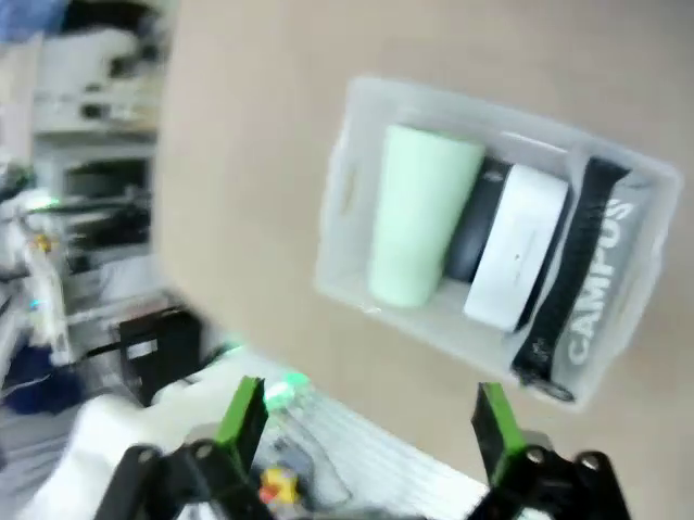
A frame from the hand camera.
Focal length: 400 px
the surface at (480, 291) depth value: 331mm
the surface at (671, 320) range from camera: 266mm
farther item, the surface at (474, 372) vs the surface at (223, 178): the surface at (223, 178)
